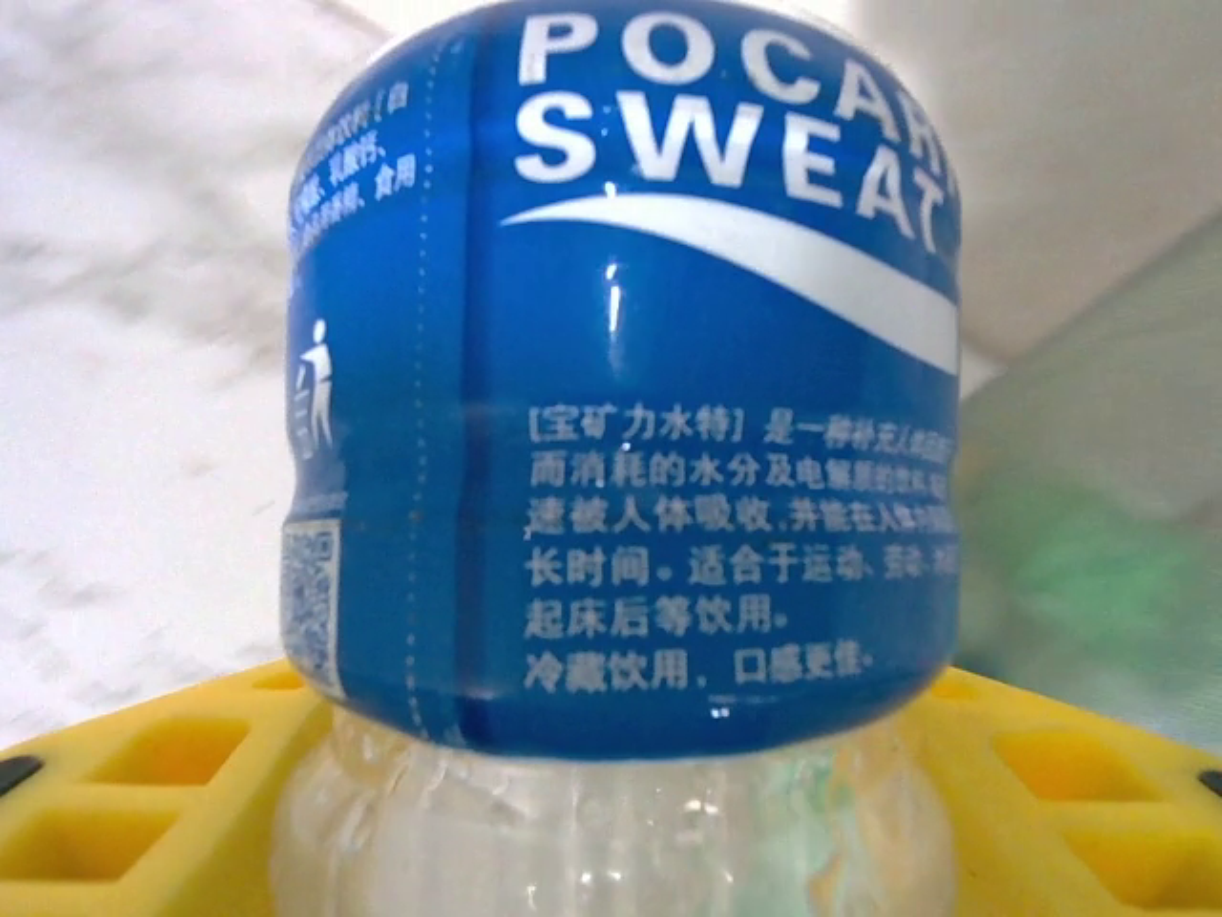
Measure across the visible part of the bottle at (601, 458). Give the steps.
Physical size ≈ 6.5 cm
Edge pixels: (295, 457), (950, 461)
Size in the image = √((950 - 295)² + (461 - 457)²) = 655 px
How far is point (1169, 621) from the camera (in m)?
0.25
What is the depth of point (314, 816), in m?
0.07
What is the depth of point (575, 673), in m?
0.06
